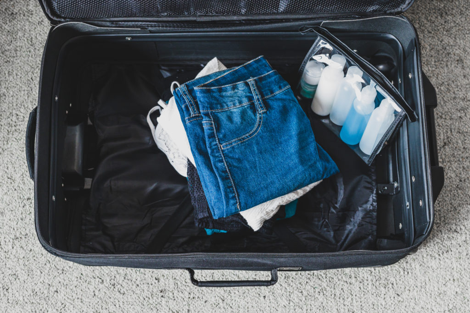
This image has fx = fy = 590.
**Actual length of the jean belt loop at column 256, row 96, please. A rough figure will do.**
About 0.06 metres.

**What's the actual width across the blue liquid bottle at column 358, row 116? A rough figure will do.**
About 0.03 metres.

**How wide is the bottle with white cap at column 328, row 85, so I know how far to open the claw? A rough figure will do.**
About 0.03 metres.

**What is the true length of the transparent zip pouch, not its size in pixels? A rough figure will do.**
About 0.23 metres.

